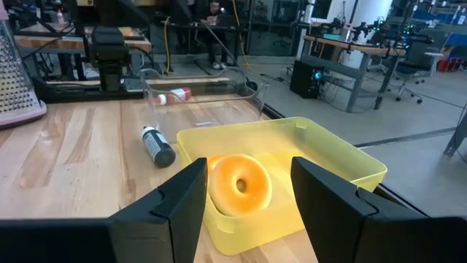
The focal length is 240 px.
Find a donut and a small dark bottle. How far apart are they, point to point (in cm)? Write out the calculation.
Donut: pixel (238, 185), depth ≈ 30.2 cm
Small dark bottle: pixel (157, 147), depth ≈ 38.1 cm
Offset across the image ≈ 13.5 cm
Depth offset = 38.1 - 30.2 = 7.9 cm
Total distance = √(offset across the image² + depth offset²) = √(13.5² + 7.9²) = 15.6 cm
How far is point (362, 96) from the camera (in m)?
3.161
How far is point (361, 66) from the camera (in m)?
2.923
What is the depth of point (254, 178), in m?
0.307
